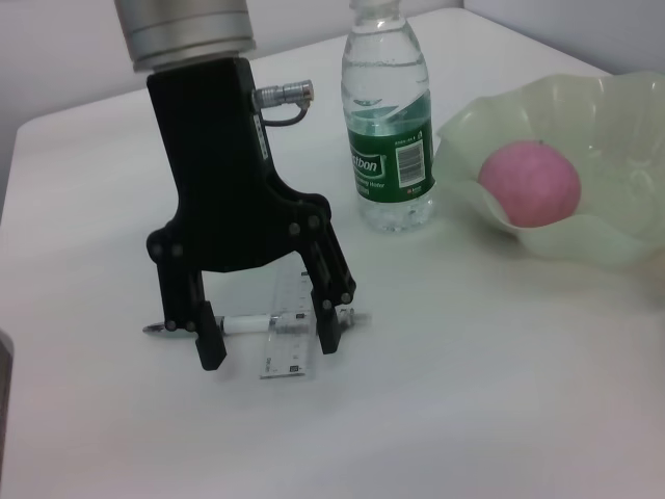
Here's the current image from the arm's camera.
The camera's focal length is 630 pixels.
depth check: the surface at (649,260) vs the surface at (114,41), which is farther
The surface at (114,41) is the farther one.
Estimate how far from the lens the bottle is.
I'd estimate 41.5 centimetres.
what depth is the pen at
About 40.2 centimetres from the camera.
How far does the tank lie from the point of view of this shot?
I can't spot any tank.
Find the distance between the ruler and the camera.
It's 39.5 centimetres away.
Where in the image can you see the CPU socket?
This image doesn't seem to have a CPU socket in it.
